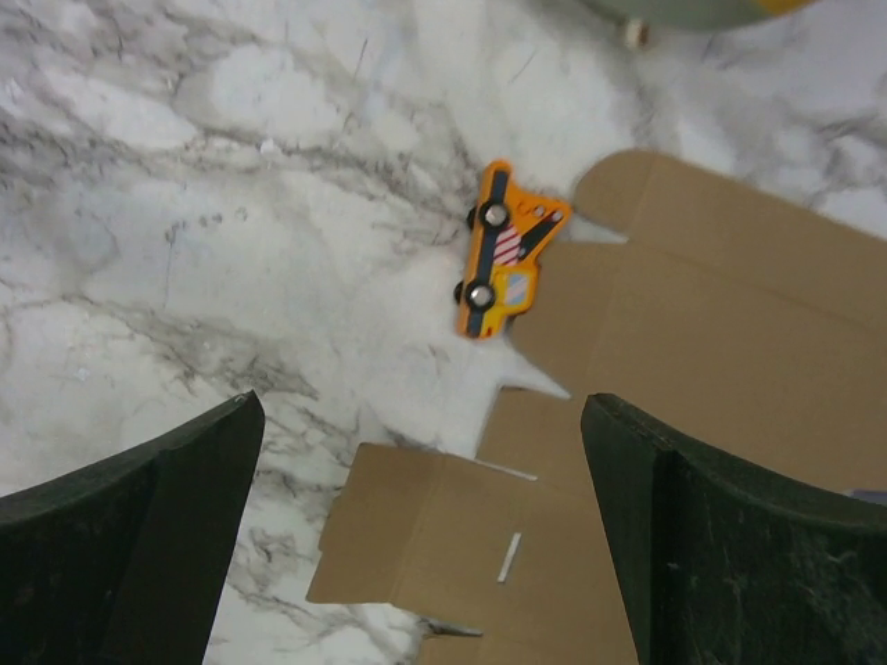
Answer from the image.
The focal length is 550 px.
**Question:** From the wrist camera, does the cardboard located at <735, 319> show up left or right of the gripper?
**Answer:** right

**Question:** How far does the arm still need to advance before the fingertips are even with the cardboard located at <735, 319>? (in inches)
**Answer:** roughly 4.5 in

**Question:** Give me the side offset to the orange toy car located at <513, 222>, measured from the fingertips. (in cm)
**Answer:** 4.2 cm to the right

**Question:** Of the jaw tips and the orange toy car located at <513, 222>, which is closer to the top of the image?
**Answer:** the orange toy car located at <513, 222>

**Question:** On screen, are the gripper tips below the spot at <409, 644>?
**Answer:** no

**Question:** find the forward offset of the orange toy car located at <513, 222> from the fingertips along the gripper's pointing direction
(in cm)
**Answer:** roughly 13.3 cm

